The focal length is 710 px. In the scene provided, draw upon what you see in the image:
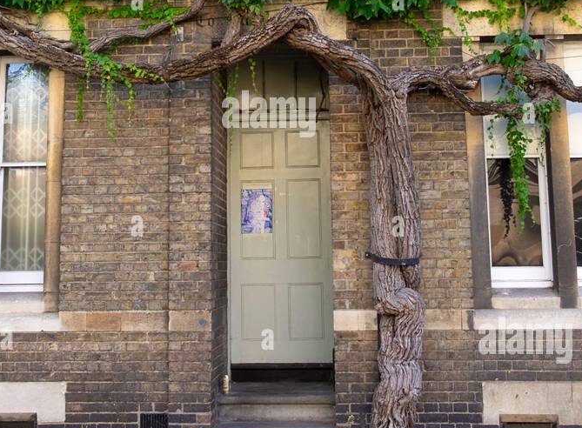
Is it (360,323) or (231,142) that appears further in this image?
(231,142)

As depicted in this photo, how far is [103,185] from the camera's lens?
6806mm

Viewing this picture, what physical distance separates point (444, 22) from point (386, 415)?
3710 mm

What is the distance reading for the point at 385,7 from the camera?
6.57 metres

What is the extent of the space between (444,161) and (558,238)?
1.32 meters

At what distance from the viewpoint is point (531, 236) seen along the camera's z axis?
7129mm

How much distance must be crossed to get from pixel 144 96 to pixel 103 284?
1.86 meters

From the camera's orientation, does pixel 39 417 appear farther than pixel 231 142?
No

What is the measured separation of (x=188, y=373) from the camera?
668 cm

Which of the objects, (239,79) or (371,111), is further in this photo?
(239,79)

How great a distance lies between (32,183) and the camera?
7.16 m

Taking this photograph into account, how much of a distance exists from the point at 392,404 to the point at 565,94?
3.28 meters

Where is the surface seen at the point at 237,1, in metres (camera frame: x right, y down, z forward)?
(-0.49, -1.97, 6.41)

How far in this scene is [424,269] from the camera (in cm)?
671

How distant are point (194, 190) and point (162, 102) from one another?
934 millimetres

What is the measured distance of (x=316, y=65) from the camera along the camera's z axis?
8.12 meters

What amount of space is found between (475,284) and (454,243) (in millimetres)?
464

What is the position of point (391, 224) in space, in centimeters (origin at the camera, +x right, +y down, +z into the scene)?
(90, 8, 646)

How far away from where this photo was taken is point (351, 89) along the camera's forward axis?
682 cm

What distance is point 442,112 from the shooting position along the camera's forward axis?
678cm

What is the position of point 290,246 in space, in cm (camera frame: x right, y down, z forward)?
(-1, 36, 805)
